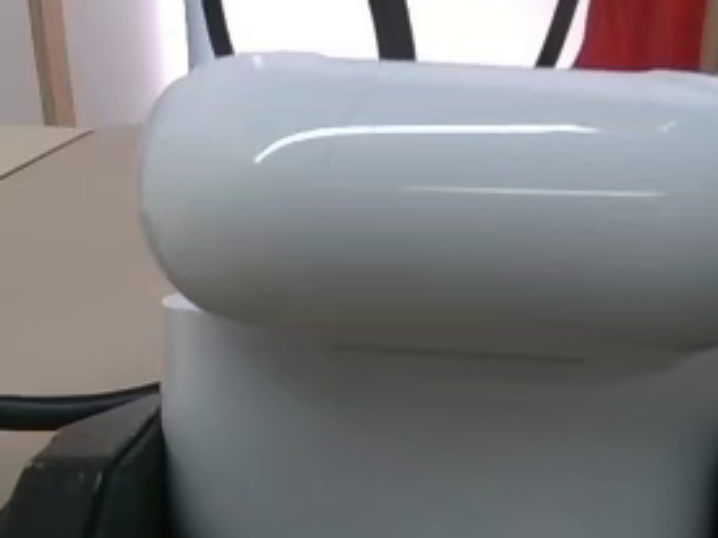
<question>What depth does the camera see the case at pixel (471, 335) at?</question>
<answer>76 mm</answer>
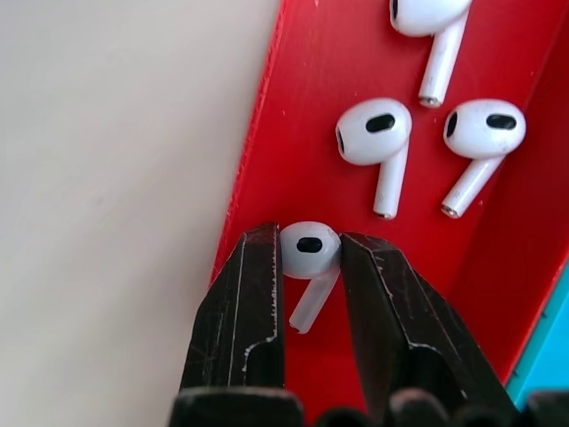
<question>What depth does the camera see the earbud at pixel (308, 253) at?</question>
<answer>94 mm</answer>
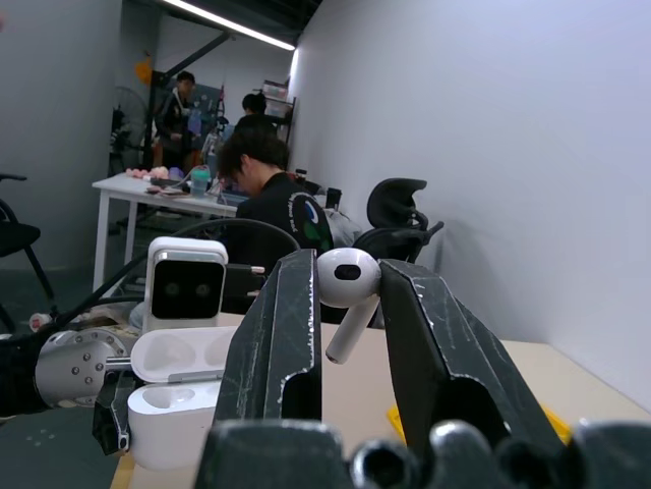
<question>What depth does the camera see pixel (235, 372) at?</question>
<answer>60 mm</answer>
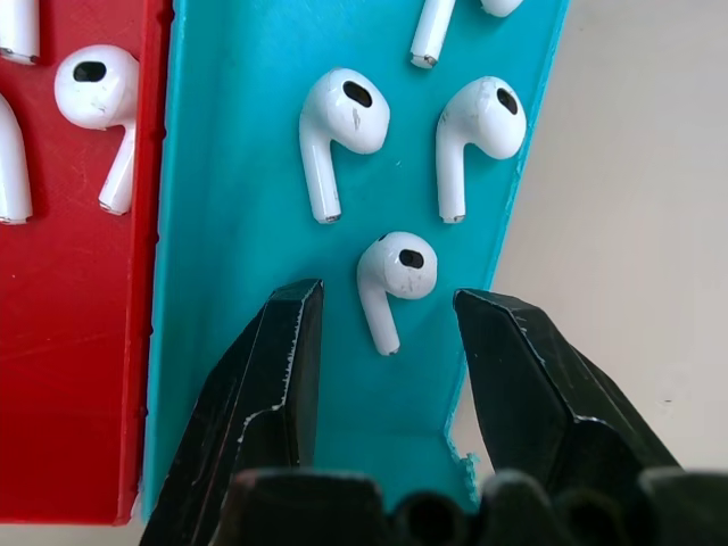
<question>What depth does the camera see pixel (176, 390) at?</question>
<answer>85 mm</answer>
